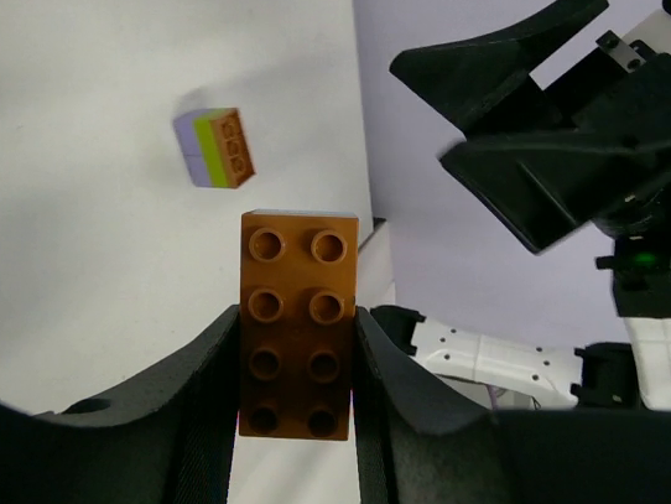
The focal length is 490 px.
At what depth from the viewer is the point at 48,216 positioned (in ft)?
1.072

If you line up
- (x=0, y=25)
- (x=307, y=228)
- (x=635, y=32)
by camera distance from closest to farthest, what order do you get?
(x=307, y=228) → (x=635, y=32) → (x=0, y=25)

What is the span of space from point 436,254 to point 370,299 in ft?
0.491

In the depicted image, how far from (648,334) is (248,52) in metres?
0.468

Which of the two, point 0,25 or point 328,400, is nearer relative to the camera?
point 328,400

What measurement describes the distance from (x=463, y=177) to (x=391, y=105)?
2.002ft

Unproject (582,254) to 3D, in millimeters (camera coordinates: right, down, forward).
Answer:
(395, 4, 786)

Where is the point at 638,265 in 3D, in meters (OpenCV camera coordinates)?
(0.204, 0.009, 0.332)

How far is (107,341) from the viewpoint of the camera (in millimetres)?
380

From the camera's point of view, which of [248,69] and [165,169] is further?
[248,69]

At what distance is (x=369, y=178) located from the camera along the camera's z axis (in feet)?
2.872

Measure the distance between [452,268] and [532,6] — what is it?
43.8 centimetres

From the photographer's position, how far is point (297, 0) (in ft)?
1.917

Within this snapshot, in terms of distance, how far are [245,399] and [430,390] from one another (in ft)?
0.203

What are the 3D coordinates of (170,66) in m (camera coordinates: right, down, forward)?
(-0.143, -0.161, 0.413)

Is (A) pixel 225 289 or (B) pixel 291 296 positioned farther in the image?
(A) pixel 225 289

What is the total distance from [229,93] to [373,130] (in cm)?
38.0

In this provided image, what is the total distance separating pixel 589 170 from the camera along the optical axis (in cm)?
21.6

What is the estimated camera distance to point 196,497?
8.4 cm

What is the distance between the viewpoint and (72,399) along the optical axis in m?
0.356

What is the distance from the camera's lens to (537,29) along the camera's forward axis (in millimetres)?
257

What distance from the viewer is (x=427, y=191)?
0.842 metres

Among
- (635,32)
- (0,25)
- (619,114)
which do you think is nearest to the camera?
(619,114)
